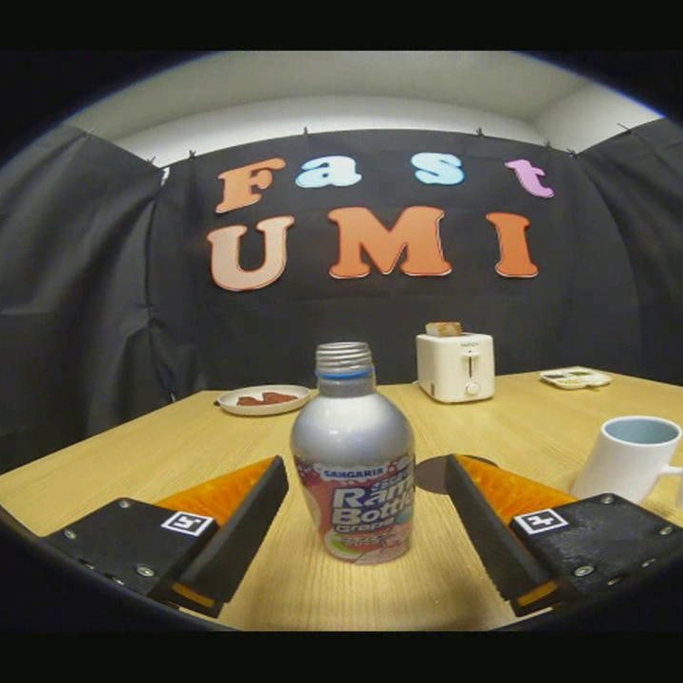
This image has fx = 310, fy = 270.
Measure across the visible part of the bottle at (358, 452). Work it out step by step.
Real size ≈ 6.3 cm
Edges: (293, 456), (413, 450)
Size in the image = √((413 − 293)² + (456 − 450)²) = 120 px
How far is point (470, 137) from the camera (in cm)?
75.2
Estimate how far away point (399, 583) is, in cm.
14.0
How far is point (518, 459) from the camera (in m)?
0.302
